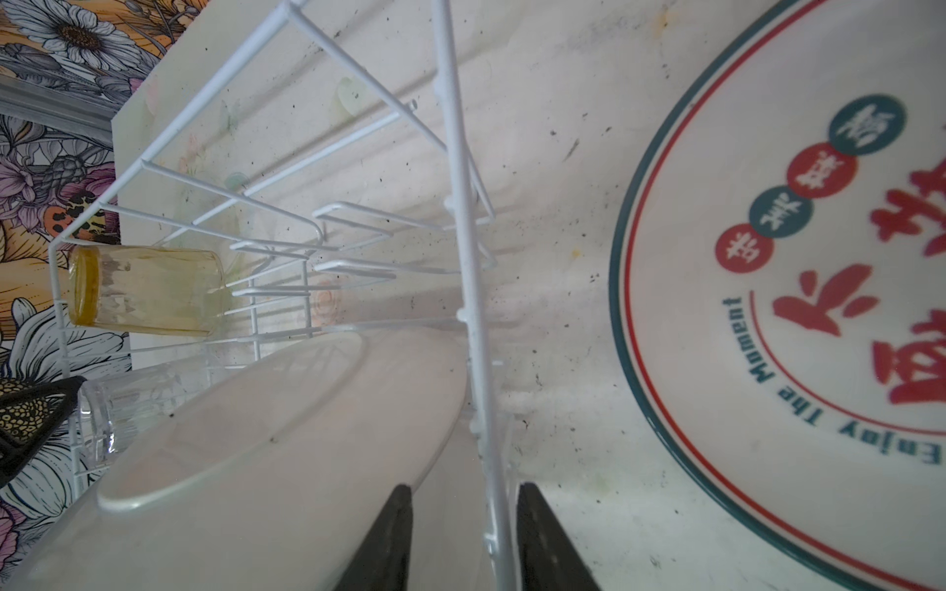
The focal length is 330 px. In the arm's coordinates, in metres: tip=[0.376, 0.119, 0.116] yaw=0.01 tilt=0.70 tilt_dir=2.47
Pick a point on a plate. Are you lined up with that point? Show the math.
Plate: pixel (780, 251)
Spot straight below the gripper: (563, 401)
Gap right in the image ≈ 0.085 m
Gap up in the image ≈ 0.070 m
Image right, in the arm's axes = (cos(yaw), sin(yaw)) = (cos(0.01), sin(0.01)) = (1.000, 0.010)
Image up, in the arm's axes = (-sin(yaw), cos(yaw)) = (-0.010, 1.000)
Move = gap right × image right + gap up × image up = 0.085 × (1.000, 0.010) + 0.070 × (-0.010, 1.000) = (0.084, 0.071) m
New position = tip + move = (0.376, 0.119) + (0.084, 0.071) = (0.460, 0.190) m
Length of the move = √(0.084² + 0.071²) = 0.110 m
Lined up (within 0.02 m)? 0.110 ≥ 0.02, so no
